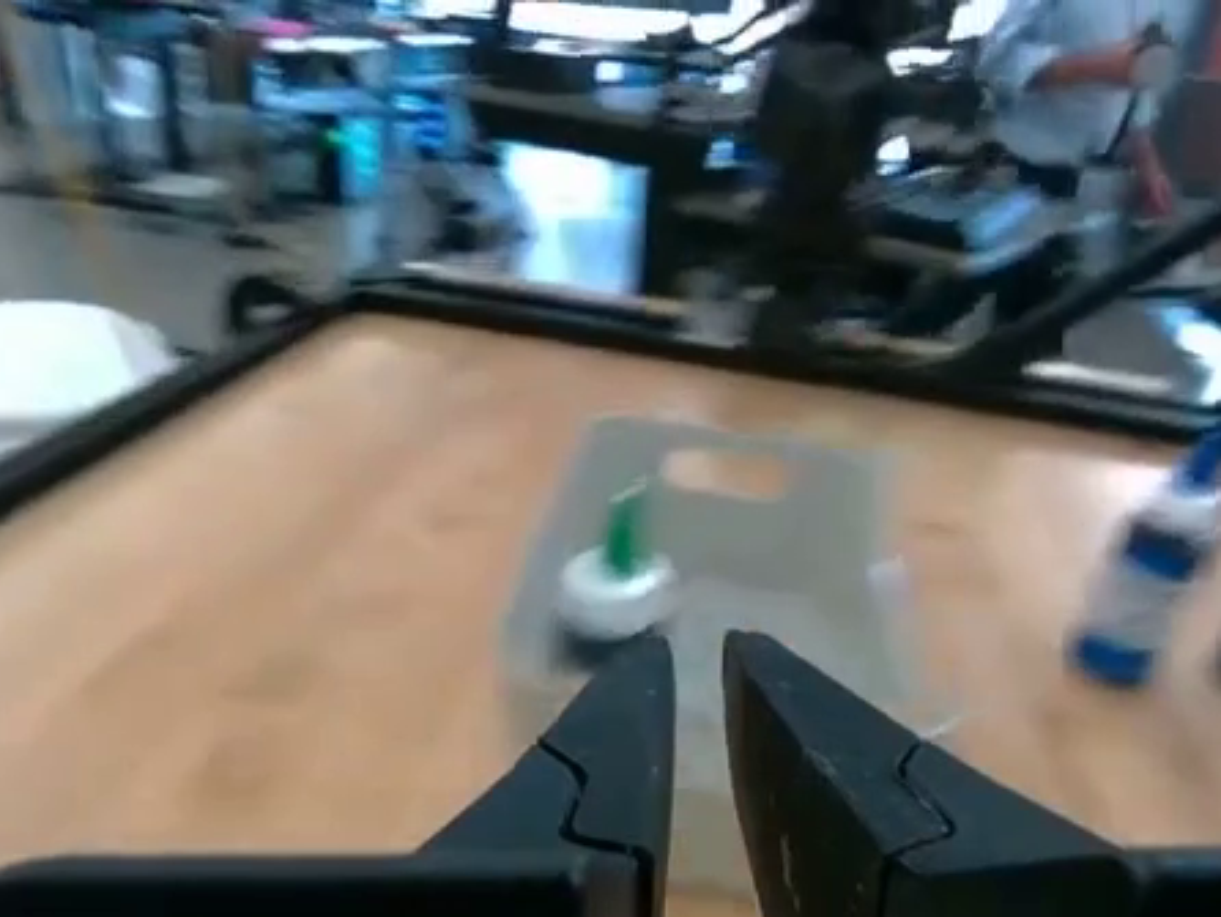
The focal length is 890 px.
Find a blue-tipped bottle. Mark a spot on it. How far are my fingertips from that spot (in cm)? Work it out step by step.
Where the fingertips would meet: pixel (691, 658), depth ≈ 11.0 cm
Blue-tipped bottle: pixel (1170, 532), depth ≈ 36.8 cm
Forward = object depth - fingertip depth = 36.8 - 11.0 = 25.8 cm
Right of the fingertips ≈ 22.5 cm
Down from the fingertips ≈ -0.7 cm
Total distance = √(forward² + right² + down²) = √(25.8² + 22.5² + (-0.7)²) = 34.2 cm
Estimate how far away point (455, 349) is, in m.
0.70
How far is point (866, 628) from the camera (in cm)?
38.5
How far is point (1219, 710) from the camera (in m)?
0.39
